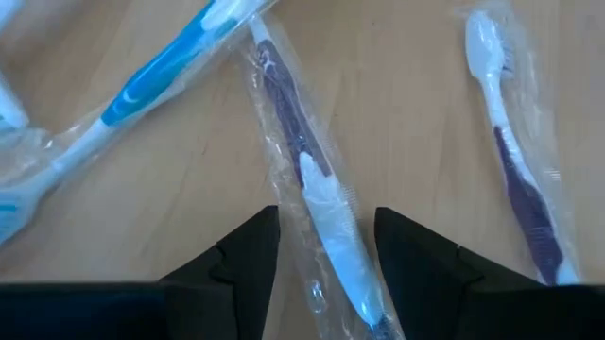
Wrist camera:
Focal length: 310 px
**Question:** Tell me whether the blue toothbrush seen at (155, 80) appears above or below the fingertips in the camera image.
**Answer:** Above

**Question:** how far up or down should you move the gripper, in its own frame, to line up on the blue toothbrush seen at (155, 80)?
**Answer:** 1.9 inches up

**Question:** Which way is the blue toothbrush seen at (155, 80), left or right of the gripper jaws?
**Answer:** Left

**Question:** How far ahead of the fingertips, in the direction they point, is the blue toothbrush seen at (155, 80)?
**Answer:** 0.5 inches

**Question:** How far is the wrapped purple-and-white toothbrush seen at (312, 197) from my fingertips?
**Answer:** 0.4 inches

